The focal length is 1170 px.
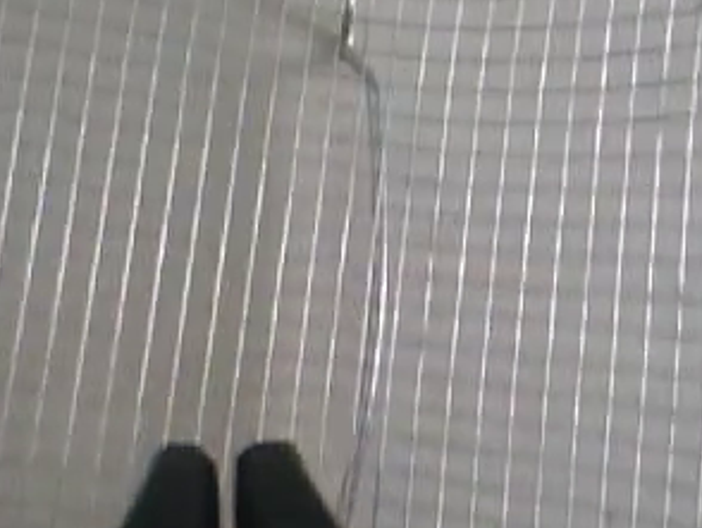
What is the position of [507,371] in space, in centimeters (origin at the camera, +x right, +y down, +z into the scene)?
(3.3, 2.3, 25.7)

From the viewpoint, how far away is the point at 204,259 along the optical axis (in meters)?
0.23

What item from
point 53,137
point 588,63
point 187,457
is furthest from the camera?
point 588,63

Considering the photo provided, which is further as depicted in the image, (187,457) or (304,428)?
(304,428)

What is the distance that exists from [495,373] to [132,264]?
82mm

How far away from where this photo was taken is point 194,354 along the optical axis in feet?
0.76

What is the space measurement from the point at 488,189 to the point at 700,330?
61 millimetres

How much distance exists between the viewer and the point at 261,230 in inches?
9.35

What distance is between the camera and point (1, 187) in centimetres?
21.7

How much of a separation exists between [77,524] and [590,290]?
0.12m

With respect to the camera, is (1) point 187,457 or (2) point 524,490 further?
(2) point 524,490

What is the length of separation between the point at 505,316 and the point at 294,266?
0.05 metres

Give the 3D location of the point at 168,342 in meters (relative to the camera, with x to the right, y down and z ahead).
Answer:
(-0.036, 0.015, 0.229)

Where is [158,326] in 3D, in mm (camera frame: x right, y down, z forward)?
(-38, 12, 228)

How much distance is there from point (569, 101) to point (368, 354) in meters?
0.08

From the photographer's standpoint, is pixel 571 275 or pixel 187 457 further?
pixel 571 275

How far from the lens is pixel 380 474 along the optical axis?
0.800 feet

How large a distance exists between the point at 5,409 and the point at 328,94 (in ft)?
0.30

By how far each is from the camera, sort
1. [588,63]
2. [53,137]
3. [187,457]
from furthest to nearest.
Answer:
[588,63], [53,137], [187,457]

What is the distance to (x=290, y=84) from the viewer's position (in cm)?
24.3

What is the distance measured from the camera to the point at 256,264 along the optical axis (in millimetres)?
237

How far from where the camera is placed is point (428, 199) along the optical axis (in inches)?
9.97

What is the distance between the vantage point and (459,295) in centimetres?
25.4
